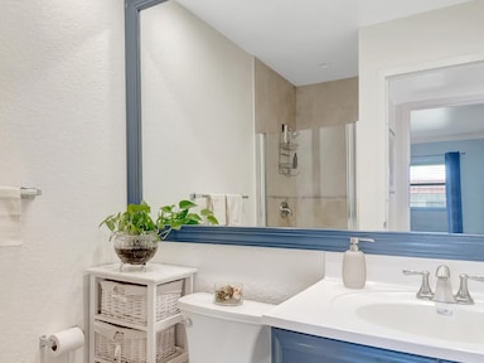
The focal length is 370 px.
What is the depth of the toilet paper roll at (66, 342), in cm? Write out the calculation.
Edge pixels: (48, 346), (84, 335)
Physical size ≈ 15.8 cm
Size in the image = sqrt((84 - 48)^2 + (346 - 335)^2) = 38 px
Depth = focal length * physical size / size in the image = 370 * 15.8 / 38 = 153.8 cm
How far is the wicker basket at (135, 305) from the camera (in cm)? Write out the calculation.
Edge pixels: (98, 294), (183, 294)
Physical size ≈ 37.1 cm
Size in the image = 183 - 98 = 85 px
Depth = focal length * physical size / size in the image = 370 * 37.1 / 85 = 161.5 cm
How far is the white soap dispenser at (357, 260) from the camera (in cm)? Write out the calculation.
Edge pixels: (359, 237), (351, 289)
Physical size ≈ 18.1 cm
Size in the image = sqrt((359 - 351)^2 + (289 - 237)^2) = 53 px
Depth = focal length * physical size / size in the image = 370 * 18.1 / 53 = 126.4 cm
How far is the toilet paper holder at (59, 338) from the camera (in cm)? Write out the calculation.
Edge pixels: (40, 347), (84, 334)
Physical size ≈ 19.2 cm
Size in the image = sqrt((84 - 40)^2 + (347 - 334)^2) = 46 px
Depth = focal length * physical size / size in the image = 370 * 19.2 / 46 = 154.4 cm
